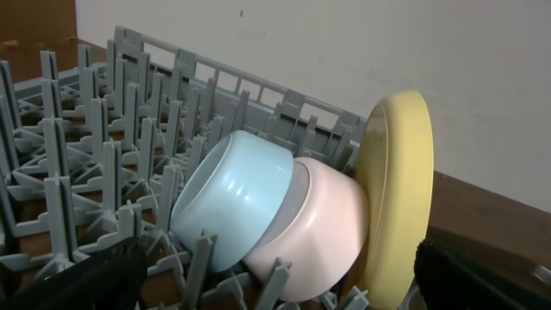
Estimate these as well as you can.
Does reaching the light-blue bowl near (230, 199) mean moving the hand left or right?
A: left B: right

A

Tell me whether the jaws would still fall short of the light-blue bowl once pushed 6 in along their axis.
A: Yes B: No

B

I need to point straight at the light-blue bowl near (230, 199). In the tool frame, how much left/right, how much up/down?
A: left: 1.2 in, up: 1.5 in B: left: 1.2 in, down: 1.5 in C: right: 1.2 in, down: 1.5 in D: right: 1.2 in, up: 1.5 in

B

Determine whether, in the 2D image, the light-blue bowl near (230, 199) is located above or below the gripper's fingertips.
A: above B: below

A

